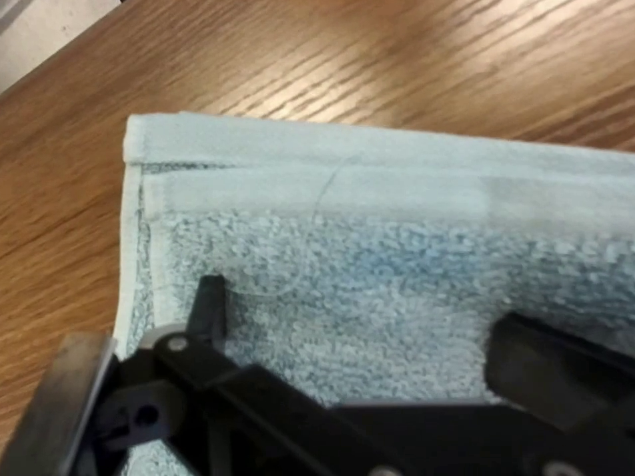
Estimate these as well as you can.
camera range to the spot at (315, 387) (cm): 16
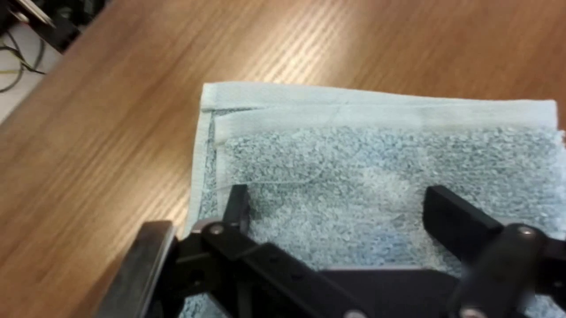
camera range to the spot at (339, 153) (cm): 17
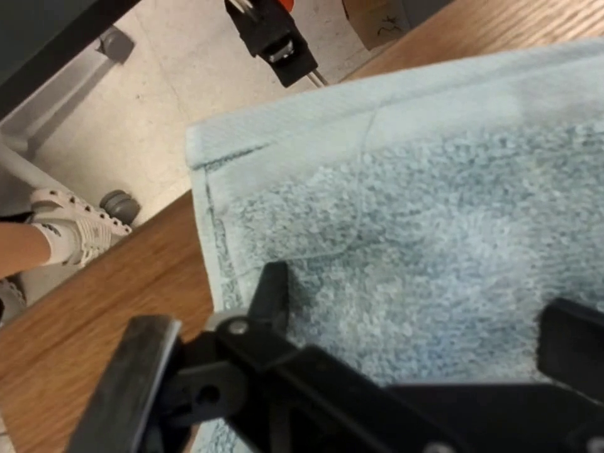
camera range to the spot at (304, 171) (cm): 15
